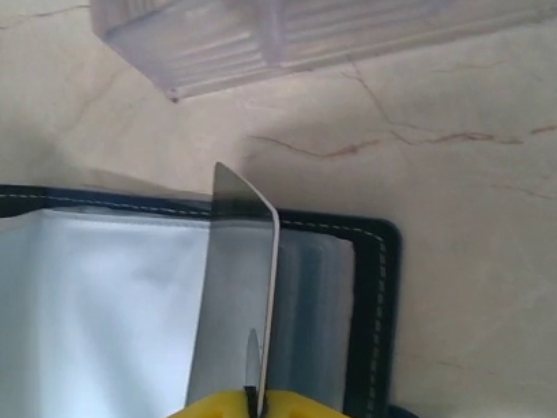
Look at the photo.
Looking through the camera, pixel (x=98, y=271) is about 14.0 centimeters away.
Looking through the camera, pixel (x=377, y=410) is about 11.9 centimeters away.
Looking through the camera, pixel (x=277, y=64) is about 12.4 centimeters away.
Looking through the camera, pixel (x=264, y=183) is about 12.8 centimeters away.
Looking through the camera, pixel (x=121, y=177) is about 14.2 centimeters away.
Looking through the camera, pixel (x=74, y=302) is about 14.2 centimeters away.
